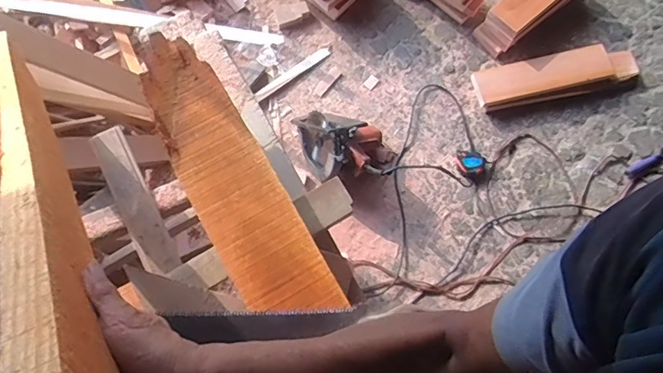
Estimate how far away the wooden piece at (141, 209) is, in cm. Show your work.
Edge pixels: (101, 132), (167, 273)
Real size ≈ 26.4 cm
Size in pixels = √((167 − 101)² + (273 − 132)²) = 156 px
Focal length ≈ 490 px
Distance from the camera = focal length × real size / size in pixels = 490 × 26.4 / 156 = 82.9 cm
